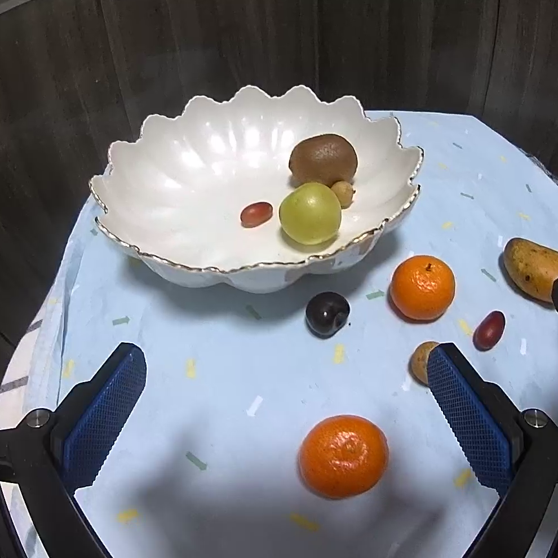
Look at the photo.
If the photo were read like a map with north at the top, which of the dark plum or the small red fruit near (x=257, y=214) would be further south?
the dark plum
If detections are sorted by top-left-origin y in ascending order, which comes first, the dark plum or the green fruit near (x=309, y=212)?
the green fruit
